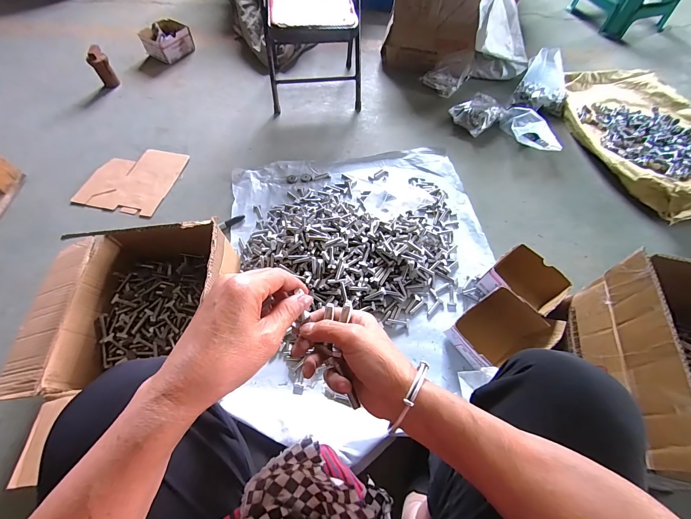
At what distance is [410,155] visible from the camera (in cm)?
100.1

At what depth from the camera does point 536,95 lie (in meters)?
1.04

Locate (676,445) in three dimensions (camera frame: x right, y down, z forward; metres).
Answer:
(0.447, 0.252, 0.406)

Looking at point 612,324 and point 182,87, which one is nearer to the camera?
point 612,324

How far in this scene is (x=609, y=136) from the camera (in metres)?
1.04

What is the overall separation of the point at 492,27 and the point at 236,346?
1345mm

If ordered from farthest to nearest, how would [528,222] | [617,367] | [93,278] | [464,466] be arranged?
[528,222] > [93,278] > [617,367] > [464,466]

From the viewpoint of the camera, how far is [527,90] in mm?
1048

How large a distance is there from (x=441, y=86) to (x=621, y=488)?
1.32 meters

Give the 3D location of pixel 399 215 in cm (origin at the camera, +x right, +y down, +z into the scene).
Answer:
(15.0, -12.2, 83.3)

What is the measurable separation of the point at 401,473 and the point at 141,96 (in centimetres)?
149.5

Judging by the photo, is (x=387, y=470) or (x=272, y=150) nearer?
(x=387, y=470)

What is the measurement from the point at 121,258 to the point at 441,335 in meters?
0.75

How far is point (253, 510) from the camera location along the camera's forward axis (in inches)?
9.64

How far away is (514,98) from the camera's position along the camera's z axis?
1087 millimetres

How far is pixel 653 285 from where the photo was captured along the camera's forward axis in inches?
18.79

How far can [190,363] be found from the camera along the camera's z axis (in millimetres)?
187

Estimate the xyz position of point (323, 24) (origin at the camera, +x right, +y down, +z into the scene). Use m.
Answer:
(-0.067, -0.725, 0.927)

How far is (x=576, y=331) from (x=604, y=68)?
4.070 feet

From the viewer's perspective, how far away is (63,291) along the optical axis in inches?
23.11

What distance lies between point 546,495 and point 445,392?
0.277 ft

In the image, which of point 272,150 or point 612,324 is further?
point 272,150

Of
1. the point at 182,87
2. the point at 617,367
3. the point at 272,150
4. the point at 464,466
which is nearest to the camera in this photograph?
the point at 464,466
